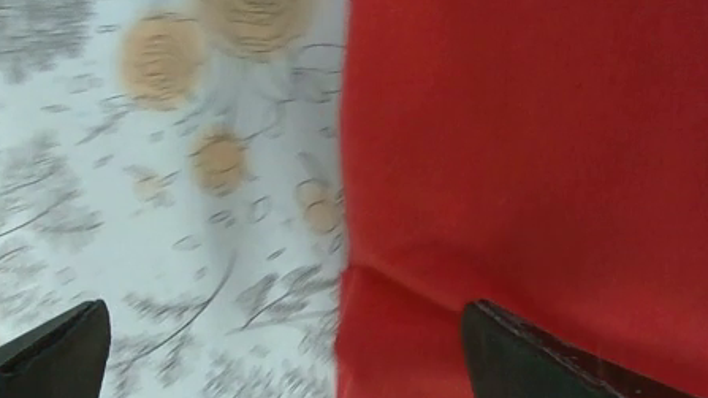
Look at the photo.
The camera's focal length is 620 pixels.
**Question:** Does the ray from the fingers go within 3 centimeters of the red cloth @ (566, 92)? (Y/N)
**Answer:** N

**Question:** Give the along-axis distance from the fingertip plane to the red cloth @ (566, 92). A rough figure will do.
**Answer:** 4 centimeters or so.

